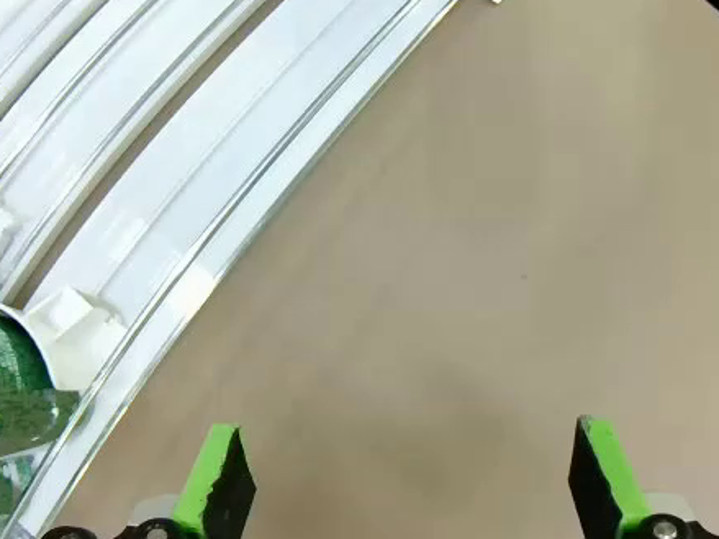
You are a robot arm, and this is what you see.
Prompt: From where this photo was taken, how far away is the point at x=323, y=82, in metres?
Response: 0.265 metres

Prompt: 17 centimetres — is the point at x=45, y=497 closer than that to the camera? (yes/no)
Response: no

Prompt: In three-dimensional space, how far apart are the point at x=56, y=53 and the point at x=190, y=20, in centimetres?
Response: 7.2 centimetres

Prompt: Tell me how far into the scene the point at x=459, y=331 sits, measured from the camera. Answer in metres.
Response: 0.257 metres

